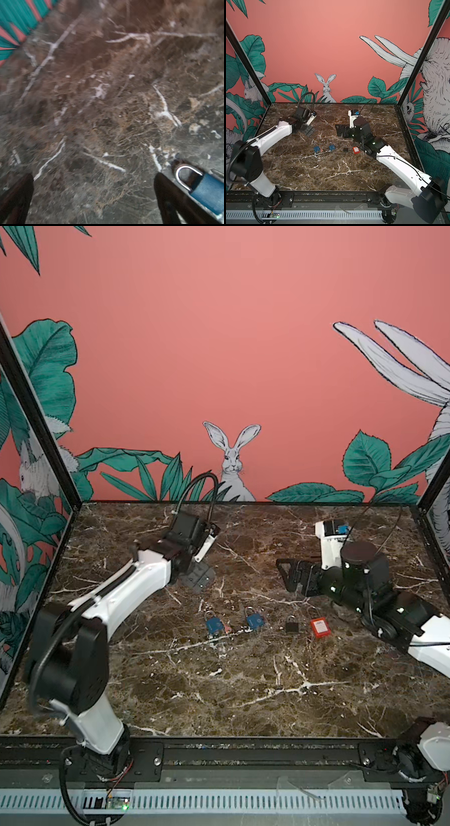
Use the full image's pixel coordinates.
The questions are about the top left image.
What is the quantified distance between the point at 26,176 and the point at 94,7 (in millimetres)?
310

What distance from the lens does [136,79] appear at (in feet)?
0.761

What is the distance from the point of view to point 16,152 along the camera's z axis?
291 millimetres

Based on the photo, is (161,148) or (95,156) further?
(95,156)

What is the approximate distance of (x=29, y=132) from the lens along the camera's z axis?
11.20 inches

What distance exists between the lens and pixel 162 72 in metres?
0.223

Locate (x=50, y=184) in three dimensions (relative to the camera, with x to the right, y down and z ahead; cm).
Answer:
(-13.4, 14.9, 26.1)

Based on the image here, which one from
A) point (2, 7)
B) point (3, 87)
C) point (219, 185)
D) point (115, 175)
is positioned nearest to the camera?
point (219, 185)

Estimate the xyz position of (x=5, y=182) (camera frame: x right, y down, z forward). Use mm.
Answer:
(-278, 173, 294)

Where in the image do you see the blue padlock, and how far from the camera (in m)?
(209,191), 0.192 m

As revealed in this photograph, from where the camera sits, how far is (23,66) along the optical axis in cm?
30.1

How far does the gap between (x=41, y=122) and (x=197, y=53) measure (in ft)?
1.054

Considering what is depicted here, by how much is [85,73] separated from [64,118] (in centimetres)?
10.2

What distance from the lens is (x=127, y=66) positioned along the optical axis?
0.237 m

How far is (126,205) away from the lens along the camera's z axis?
0.224 m

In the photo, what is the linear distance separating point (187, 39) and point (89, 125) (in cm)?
21.2

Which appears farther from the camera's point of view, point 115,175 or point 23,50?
point 23,50

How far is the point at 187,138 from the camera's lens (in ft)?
0.690
